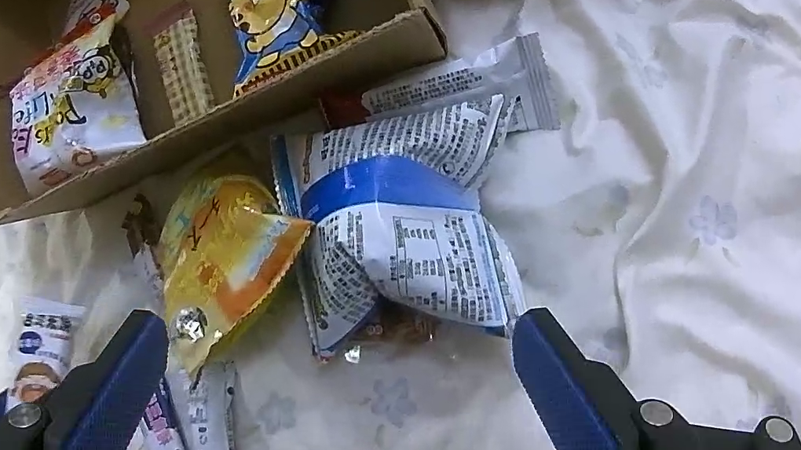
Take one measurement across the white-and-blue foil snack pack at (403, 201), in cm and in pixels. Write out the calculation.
Physical size ≈ 7.4 cm
Edge pixels: (387, 118), (425, 313)
Size in pixels = √((425 − 387)² + (313 − 118)²) = 199 px
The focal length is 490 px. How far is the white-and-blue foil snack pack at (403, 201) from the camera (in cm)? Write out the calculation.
Depth = focal length × physical size ÷ size in pixels = 490 × 7.4 ÷ 199 = 18.2 cm
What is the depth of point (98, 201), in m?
0.311
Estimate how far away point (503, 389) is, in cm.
17.6
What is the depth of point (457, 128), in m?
0.180
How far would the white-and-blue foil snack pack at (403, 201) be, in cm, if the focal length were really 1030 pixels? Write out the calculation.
Depth = focal length × physical size ÷ size in pixels = 1030 × 7.4 ÷ 199 = 38.3 cm
